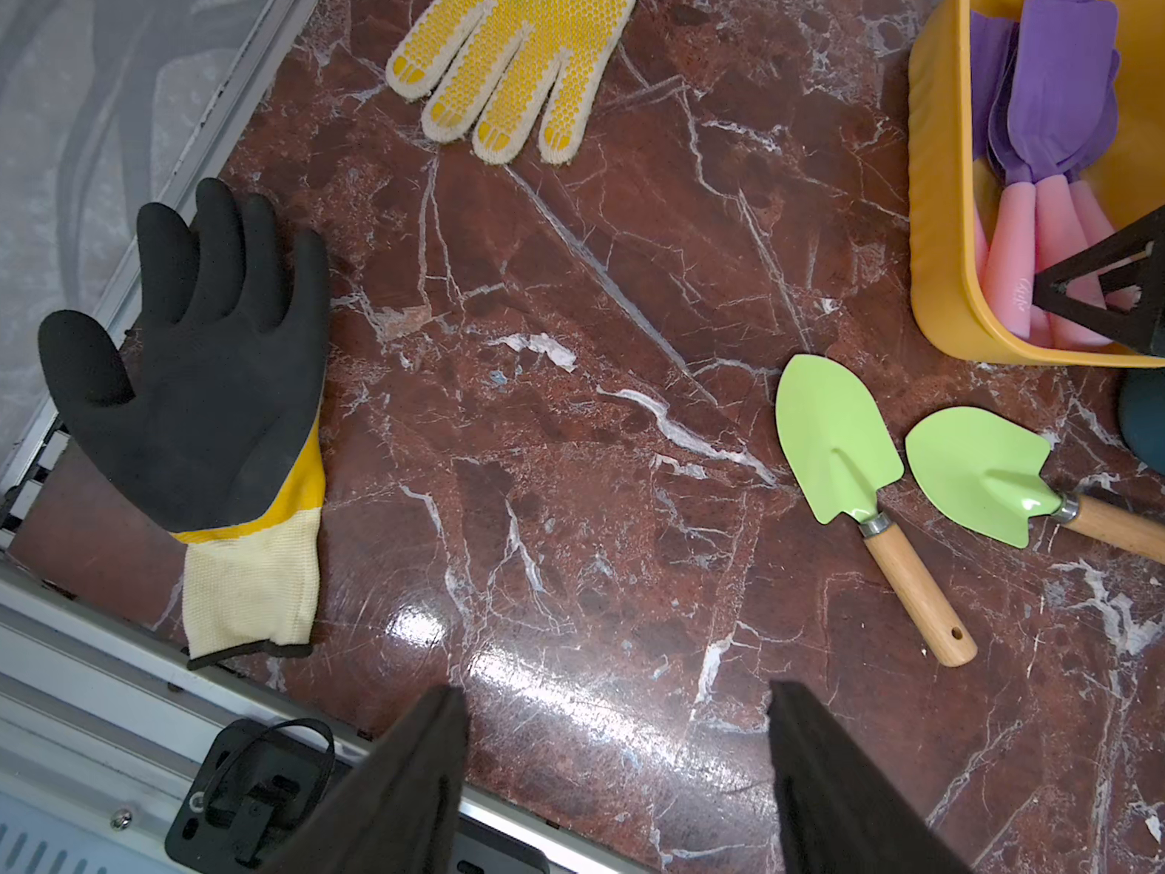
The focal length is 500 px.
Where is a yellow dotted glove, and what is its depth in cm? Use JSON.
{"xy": [536, 36], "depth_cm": 31.4}
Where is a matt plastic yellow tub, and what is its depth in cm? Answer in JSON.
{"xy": [1162, 163], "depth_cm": 31.4}
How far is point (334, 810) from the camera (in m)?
0.064
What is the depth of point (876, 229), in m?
0.336
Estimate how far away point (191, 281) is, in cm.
27.1
